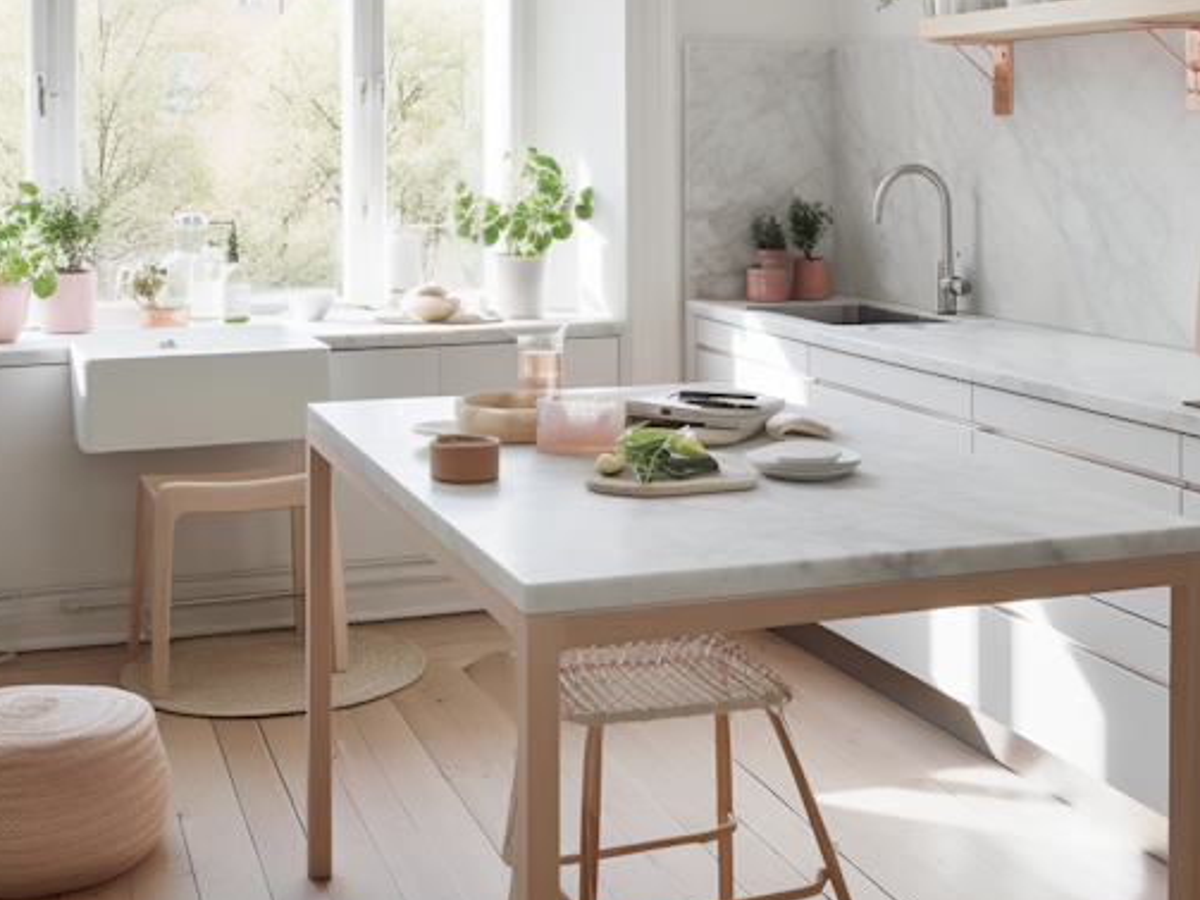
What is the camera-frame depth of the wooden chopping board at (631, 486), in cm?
216.8
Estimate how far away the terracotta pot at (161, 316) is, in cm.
463.7
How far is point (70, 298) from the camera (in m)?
4.52
